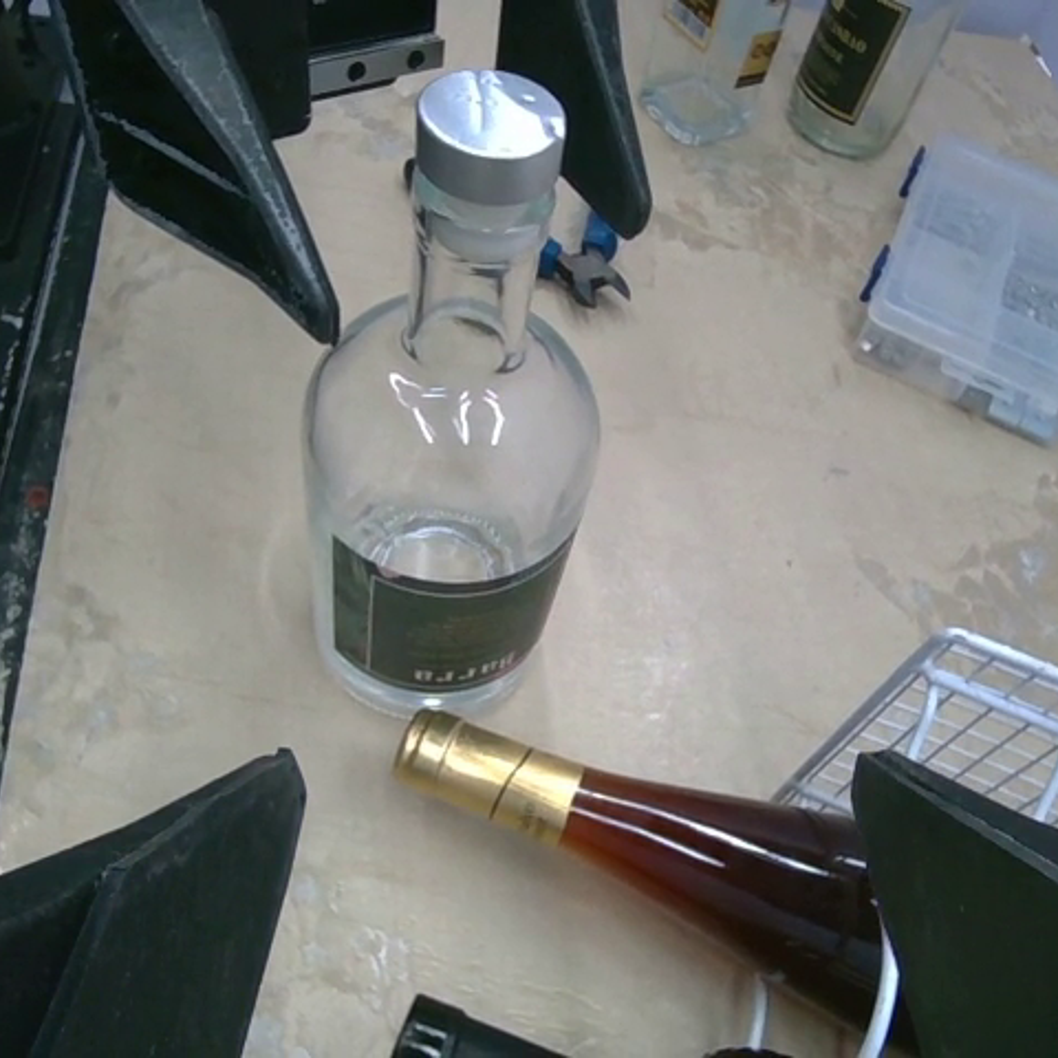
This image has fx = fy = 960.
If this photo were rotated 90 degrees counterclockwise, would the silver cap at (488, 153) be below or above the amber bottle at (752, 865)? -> below
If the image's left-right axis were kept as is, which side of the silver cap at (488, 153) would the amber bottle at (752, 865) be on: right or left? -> right
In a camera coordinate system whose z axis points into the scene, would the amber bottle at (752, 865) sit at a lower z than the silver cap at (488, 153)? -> no
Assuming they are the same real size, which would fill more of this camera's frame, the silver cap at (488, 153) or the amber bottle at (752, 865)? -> the silver cap
